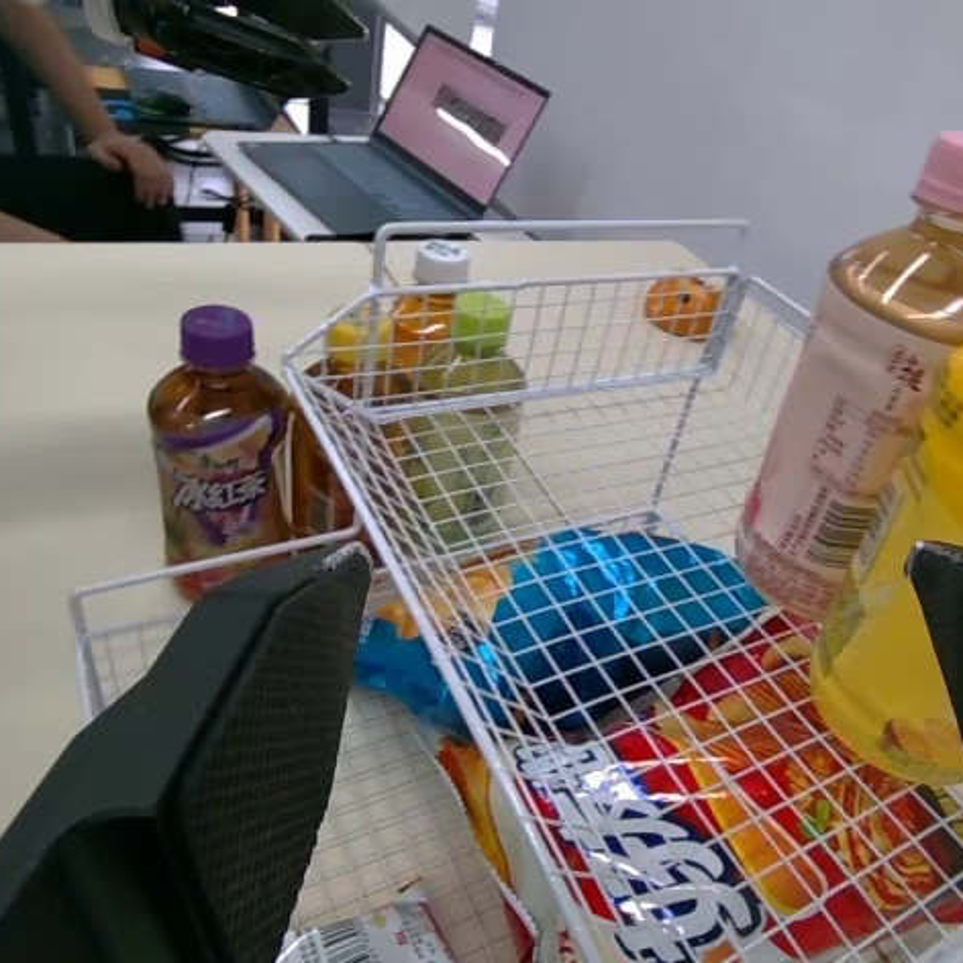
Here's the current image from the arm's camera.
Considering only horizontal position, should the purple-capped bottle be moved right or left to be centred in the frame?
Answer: right
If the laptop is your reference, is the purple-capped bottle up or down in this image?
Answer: down
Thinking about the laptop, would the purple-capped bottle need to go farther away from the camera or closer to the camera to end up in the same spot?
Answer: farther
